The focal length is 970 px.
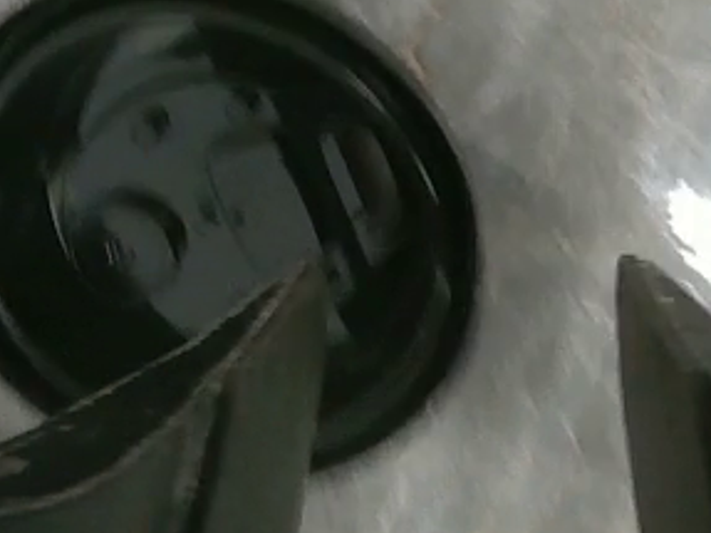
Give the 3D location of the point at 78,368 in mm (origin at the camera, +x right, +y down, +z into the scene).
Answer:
(-47, 17, 177)

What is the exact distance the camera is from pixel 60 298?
176 millimetres

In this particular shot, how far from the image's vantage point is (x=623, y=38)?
0.499 ft

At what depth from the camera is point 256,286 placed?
0.573 ft

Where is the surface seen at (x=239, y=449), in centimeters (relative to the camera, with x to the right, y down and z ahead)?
(-1.2, 1.9, 10.4)

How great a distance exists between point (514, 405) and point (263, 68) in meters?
0.080

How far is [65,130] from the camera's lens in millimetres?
163

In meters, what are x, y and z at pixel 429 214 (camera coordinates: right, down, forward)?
(0.012, -0.009, 0.161)

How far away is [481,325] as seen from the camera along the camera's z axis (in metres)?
0.180

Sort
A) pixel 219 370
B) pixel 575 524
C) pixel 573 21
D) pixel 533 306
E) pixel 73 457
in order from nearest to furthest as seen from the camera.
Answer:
pixel 73 457 < pixel 219 370 < pixel 573 21 < pixel 533 306 < pixel 575 524

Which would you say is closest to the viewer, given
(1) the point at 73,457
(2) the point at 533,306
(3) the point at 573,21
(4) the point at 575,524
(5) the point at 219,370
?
(1) the point at 73,457

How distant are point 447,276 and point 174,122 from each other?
51 millimetres

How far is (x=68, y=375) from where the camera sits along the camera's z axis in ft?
0.578

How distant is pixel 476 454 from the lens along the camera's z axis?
0.631 feet

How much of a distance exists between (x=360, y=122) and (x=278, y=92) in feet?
0.045

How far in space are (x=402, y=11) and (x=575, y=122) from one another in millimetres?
34

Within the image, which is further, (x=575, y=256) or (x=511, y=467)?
(x=511, y=467)

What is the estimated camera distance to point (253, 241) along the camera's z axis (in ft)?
0.559

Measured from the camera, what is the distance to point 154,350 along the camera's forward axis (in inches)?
7.13

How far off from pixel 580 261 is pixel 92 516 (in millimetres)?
119

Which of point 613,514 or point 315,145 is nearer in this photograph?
point 315,145
